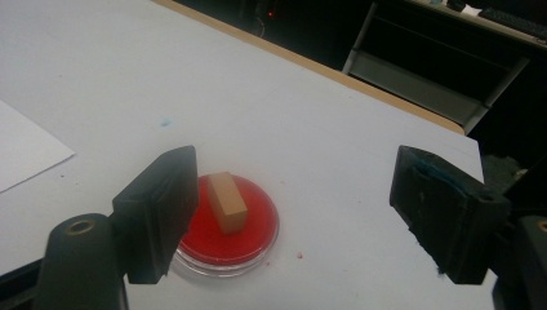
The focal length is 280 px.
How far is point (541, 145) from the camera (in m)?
1.424
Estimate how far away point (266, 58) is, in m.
0.460
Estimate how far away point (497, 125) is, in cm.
145.0
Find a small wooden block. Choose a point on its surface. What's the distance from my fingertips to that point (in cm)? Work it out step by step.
Where the fingertips would meet: pixel (295, 171), depth ≈ 11.2 cm
Small wooden block: pixel (228, 206), depth ≈ 17.5 cm
Ahead = object depth - fingertip depth = 17.5 - 11.2 = 6.3 cm
Right of the fingertips ≈ -3.6 cm
Down from the fingertips ≈ 2.5 cm
Straight-line distance = √(ahead² + right² + down²) = √(6.3² + (-3.6)² + 2.5²) = 7.7 cm
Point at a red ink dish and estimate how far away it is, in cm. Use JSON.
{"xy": [217, 255], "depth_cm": 17.3}
